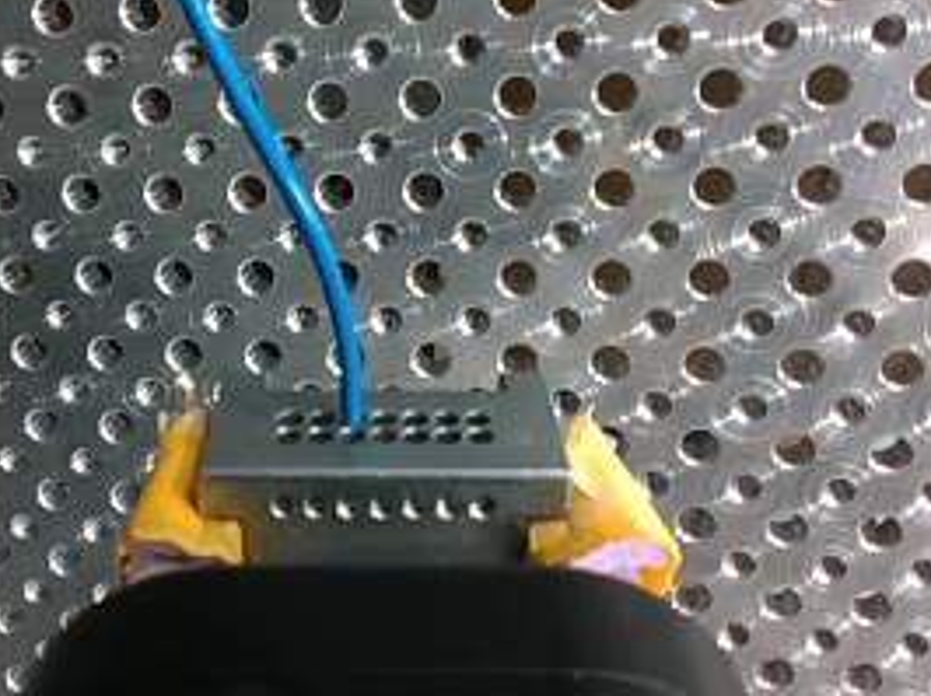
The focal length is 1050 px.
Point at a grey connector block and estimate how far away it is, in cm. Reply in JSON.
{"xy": [418, 487], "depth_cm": 12.3}
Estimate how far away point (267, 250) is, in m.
0.24
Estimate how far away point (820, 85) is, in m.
0.21
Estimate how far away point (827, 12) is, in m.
0.20
